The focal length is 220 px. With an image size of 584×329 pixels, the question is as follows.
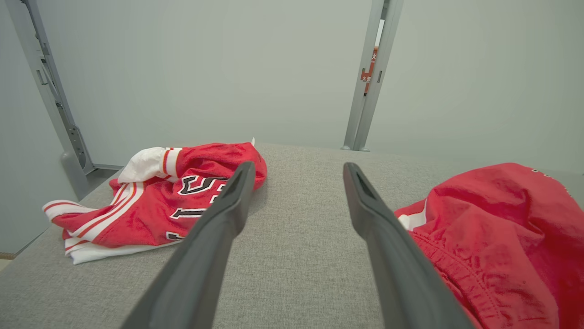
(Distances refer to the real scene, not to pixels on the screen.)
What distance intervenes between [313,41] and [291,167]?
0.433 meters

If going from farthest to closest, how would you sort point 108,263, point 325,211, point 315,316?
point 325,211, point 108,263, point 315,316

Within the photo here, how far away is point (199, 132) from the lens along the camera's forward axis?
77.3cm

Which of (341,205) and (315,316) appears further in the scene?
(341,205)

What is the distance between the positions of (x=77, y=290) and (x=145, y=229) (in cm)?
7.2

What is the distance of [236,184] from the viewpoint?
0.090m

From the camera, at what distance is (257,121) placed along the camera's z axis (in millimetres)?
749

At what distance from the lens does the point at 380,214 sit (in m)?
0.076

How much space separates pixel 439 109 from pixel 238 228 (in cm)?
82.1

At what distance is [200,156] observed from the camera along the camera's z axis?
23.3cm

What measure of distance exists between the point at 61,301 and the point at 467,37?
94.4 cm

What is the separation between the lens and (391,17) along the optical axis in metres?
0.601

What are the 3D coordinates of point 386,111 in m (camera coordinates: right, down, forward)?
(0.307, -0.146, 0.725)

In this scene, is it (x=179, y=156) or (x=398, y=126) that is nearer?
(x=179, y=156)

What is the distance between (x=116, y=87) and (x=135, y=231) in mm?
709

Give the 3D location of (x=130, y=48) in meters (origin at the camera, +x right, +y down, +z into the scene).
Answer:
(-0.484, -0.322, 0.649)

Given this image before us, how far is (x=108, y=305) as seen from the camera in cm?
17.8

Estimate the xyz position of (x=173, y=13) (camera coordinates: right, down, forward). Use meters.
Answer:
(-0.330, -0.396, 0.606)

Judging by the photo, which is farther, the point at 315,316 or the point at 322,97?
the point at 322,97

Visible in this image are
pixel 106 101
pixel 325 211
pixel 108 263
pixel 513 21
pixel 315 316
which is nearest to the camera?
pixel 315 316

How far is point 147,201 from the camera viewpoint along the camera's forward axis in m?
0.236

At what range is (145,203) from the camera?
0.235m

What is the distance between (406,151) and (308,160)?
0.539m
